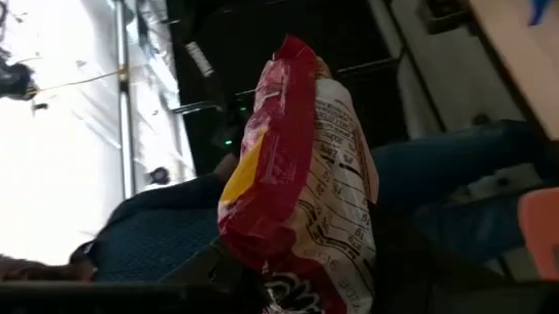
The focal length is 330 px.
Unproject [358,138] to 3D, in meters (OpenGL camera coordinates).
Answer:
(0.023, 0.005, -0.097)

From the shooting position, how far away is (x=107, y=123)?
331.3 cm

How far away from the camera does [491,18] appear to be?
38.5cm

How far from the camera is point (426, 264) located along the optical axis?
2.53 inches

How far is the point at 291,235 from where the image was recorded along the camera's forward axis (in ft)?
0.23

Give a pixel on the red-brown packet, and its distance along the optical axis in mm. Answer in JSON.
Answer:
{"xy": [288, 280], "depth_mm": 72}

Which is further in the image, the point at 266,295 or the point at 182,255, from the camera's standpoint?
the point at 182,255

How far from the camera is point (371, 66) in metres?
2.87

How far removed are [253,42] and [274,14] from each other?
37.5cm

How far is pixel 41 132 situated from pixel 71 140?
270 mm

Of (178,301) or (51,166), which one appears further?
(51,166)

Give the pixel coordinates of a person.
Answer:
(151, 229)

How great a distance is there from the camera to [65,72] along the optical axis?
3062 mm

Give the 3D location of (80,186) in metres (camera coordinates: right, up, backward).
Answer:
(-1.775, -0.264, -2.895)

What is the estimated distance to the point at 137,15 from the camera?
3616 millimetres

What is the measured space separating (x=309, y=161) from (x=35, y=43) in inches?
143.46

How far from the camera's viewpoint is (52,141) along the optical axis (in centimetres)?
275.7

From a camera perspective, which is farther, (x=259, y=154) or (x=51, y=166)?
(x=51, y=166)

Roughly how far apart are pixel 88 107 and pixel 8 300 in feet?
12.03
